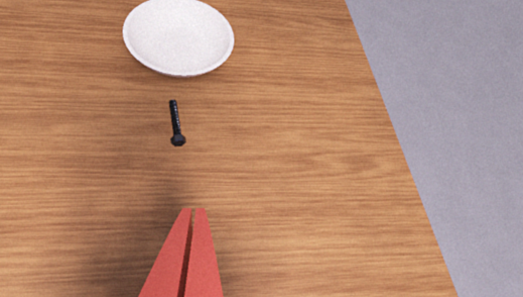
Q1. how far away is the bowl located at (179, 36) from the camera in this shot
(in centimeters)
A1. 28.7

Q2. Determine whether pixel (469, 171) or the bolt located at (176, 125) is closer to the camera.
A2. bolt located at (176, 125)

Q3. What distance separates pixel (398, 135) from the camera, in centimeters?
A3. 115.0

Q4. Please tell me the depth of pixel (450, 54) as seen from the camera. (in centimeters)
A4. 143.1

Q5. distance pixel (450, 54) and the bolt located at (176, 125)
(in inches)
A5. 57.8

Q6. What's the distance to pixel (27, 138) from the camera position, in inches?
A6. 8.4

